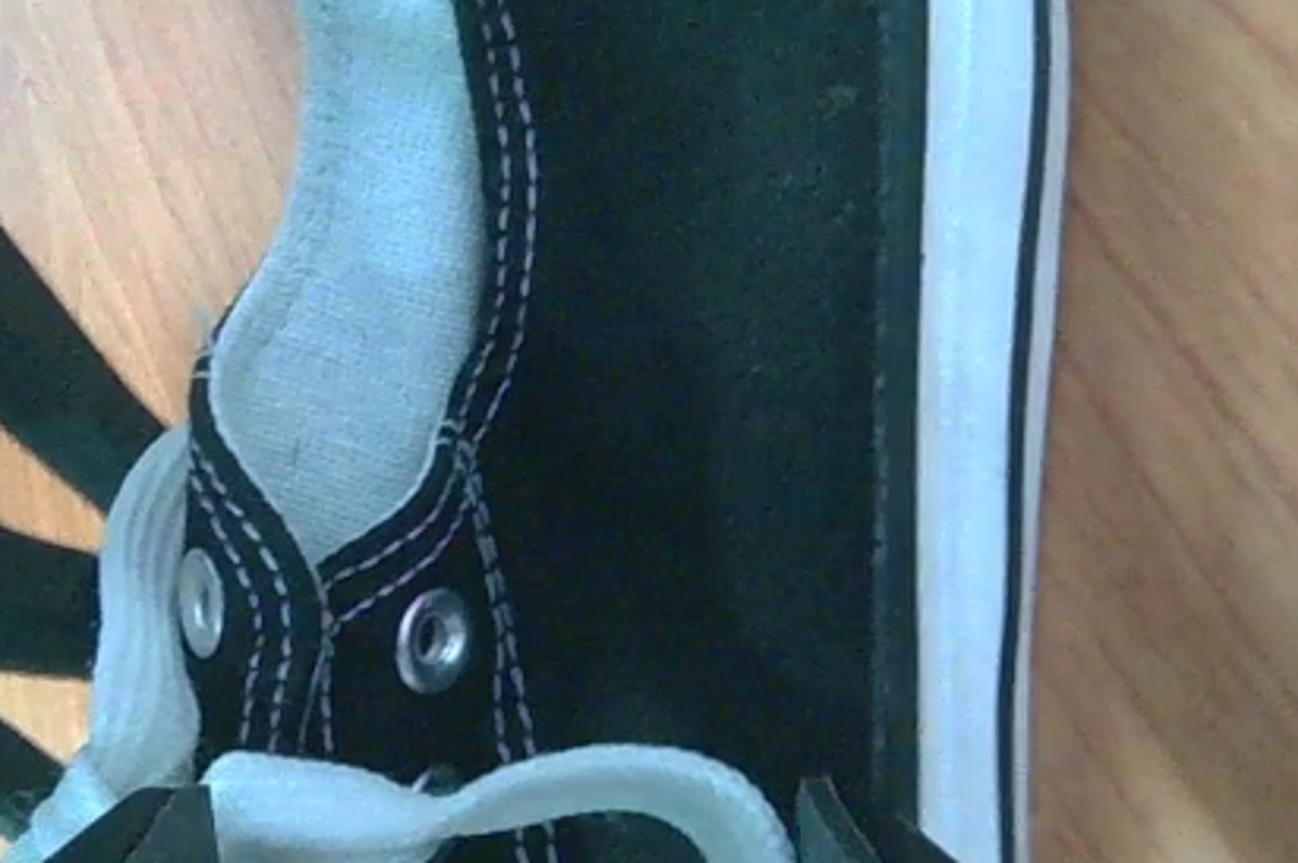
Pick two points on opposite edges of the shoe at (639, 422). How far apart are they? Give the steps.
Actual size: about 7.6 cm
Opposite edges: (193, 399), (1039, 444)
Size in the image = sqrt((1039 - 193)^2 + (444 - 399)^2) = 847 px
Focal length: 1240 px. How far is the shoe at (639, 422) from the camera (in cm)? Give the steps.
Distance from the camera = focal length * actual size / size in the image = 1240 * 7.6 / 847 = 11.1 cm
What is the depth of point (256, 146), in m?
0.23
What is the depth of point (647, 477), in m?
0.11
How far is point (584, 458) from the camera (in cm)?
11.9
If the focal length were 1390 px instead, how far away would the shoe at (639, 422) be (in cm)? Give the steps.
Distance from the camera = focal length * actual size / size in the image = 1390 * 7.6 / 847 = 12.5 cm
